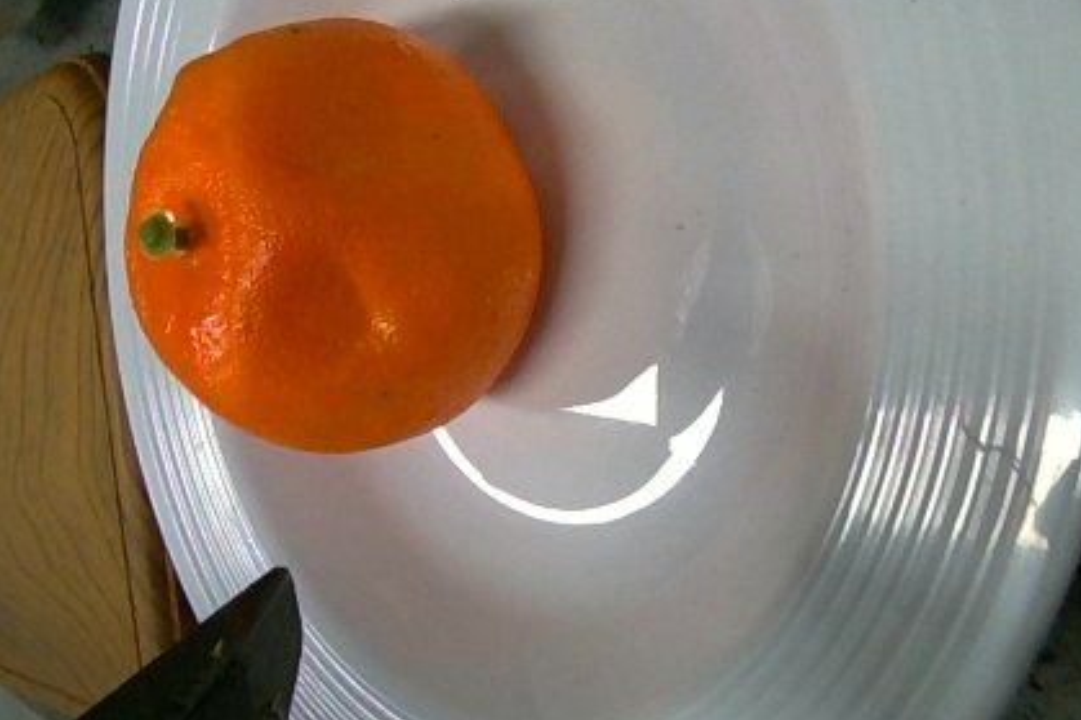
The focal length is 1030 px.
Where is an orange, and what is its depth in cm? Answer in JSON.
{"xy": [336, 251], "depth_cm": 15.4}
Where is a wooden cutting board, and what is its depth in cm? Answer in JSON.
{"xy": [21, 558], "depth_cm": 36.3}
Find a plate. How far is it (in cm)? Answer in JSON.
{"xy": [674, 625], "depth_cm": 16.2}
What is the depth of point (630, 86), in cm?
17.0
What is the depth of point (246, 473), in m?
0.225
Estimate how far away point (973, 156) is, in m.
0.111
